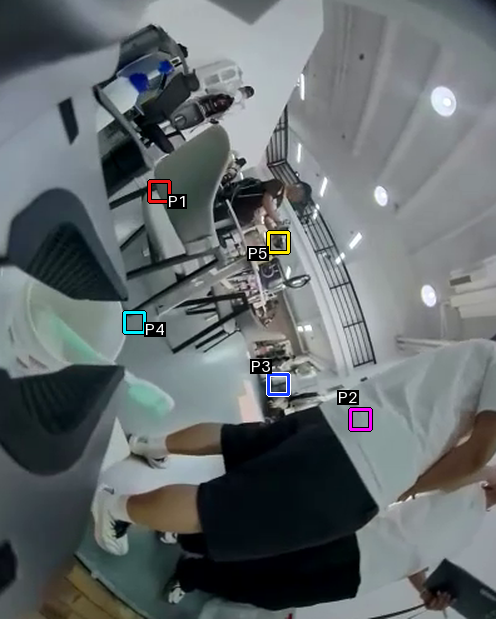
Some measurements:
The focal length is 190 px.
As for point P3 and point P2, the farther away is point P3.
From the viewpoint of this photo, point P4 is 98.0 cm away.
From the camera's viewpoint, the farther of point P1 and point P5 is point P5.
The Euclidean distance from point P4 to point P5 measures 137.6 cm.
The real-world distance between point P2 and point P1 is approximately 87.3 cm.
